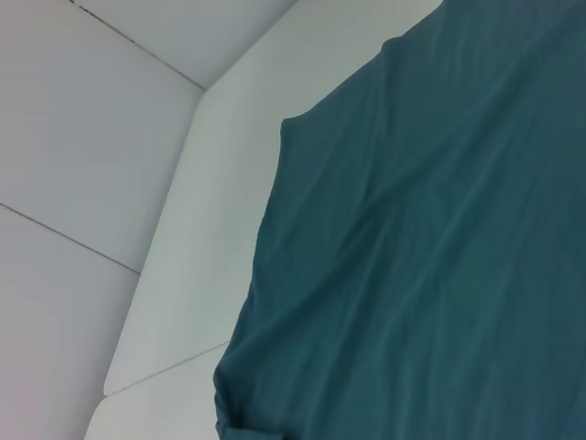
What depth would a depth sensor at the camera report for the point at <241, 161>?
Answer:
958 mm.
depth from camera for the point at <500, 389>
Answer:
406 mm.
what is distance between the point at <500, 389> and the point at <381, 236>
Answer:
199 mm.
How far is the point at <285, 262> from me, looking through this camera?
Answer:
698 mm.
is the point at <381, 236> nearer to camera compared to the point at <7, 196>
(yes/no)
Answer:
Yes.
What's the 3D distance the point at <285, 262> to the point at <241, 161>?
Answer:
294 mm.
